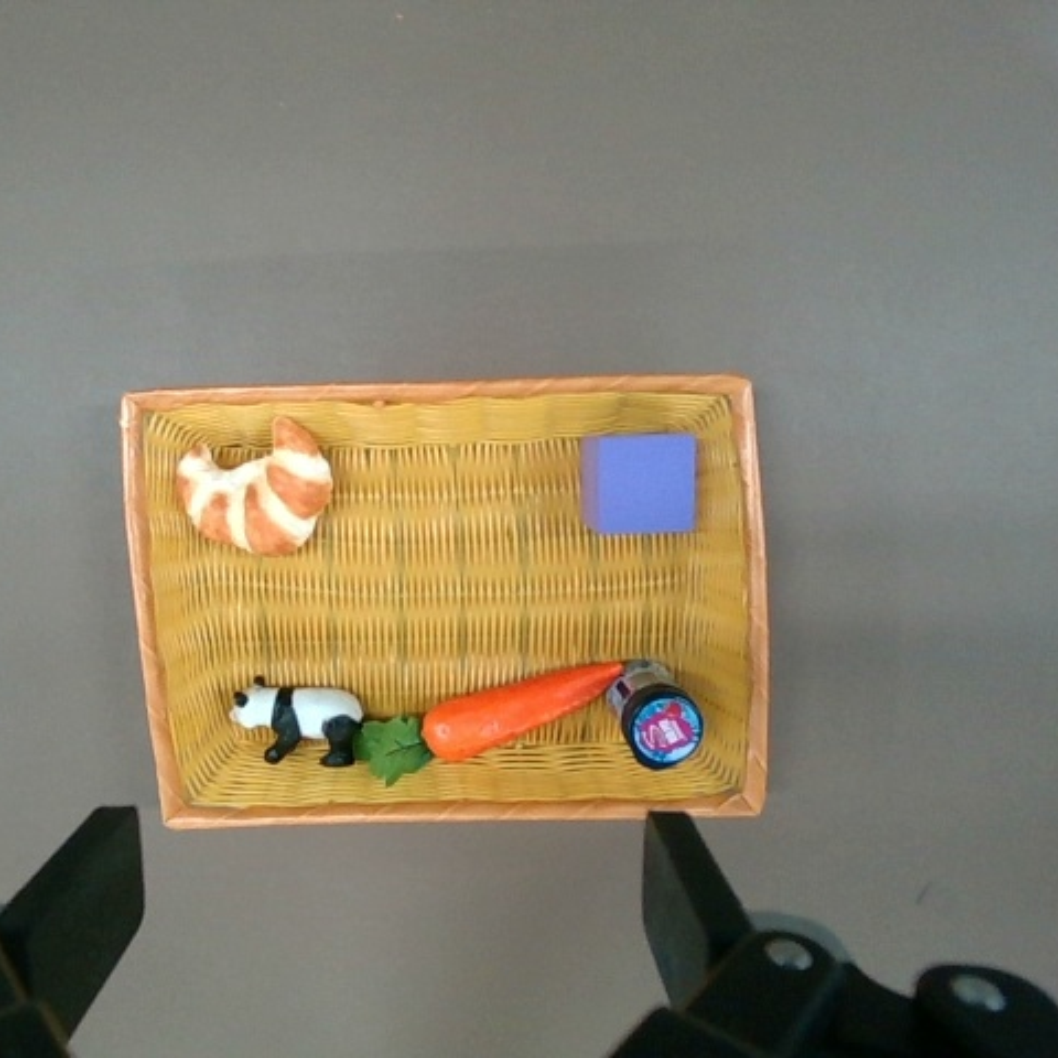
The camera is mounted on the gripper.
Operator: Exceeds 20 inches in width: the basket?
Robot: no
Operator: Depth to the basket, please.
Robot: 23.5 inches
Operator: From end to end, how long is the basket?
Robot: 15.6 inches
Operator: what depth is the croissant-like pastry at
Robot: 21.6 inches
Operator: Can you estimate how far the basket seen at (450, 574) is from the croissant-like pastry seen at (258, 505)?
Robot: 5.5 inches
